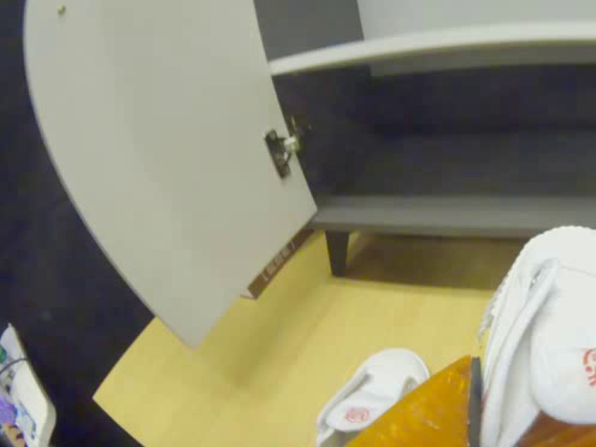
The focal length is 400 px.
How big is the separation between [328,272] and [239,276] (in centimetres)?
21.7

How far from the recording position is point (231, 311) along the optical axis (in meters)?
0.60

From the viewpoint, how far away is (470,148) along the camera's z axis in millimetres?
527

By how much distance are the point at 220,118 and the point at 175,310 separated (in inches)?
8.35

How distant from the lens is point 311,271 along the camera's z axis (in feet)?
2.02

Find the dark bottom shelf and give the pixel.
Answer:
[511, 216]

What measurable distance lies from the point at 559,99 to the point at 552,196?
26.1 cm

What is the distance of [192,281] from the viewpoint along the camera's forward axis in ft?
1.21

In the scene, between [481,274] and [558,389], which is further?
[481,274]

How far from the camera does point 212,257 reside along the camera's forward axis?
387mm

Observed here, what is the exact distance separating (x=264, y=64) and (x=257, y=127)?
84 millimetres

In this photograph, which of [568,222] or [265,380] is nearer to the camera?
[568,222]

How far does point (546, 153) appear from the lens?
43.9 centimetres

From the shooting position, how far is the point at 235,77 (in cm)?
39.4

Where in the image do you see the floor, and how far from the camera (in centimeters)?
[257,378], 45.9 centimeters

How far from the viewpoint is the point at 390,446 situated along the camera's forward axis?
8.7cm

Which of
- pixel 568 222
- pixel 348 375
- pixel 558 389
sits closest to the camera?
pixel 558 389

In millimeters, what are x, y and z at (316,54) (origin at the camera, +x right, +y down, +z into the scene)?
(3, -204, 390)

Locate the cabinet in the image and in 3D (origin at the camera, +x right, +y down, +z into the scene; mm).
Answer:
(505, 69), at (308, -288, 505)

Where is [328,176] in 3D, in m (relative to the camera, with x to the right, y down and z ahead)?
(0.041, -0.073, 0.537)
